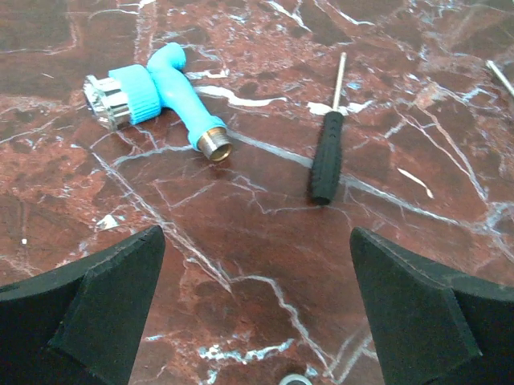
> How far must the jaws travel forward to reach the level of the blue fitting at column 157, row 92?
about 11 cm
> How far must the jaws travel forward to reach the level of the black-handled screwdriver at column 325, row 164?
about 7 cm
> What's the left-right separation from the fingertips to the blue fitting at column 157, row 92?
6 cm left
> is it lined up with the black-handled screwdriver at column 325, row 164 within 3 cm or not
no
